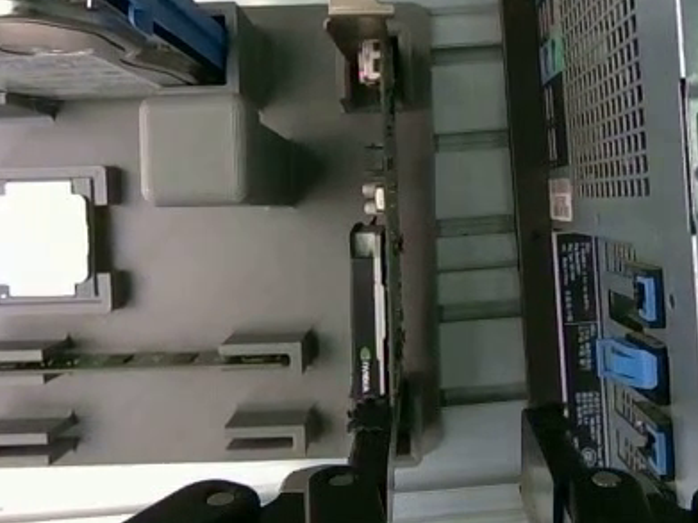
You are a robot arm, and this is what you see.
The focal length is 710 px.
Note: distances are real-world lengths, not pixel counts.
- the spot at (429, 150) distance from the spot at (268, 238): 8 centimetres
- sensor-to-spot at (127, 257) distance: 33 centimetres
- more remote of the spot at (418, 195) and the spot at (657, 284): The spot at (418, 195)
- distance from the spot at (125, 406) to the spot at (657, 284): 25 centimetres
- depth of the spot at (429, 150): 32 centimetres
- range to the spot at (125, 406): 34 centimetres
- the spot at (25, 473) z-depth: 35 centimetres
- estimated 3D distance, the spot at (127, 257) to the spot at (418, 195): 14 centimetres
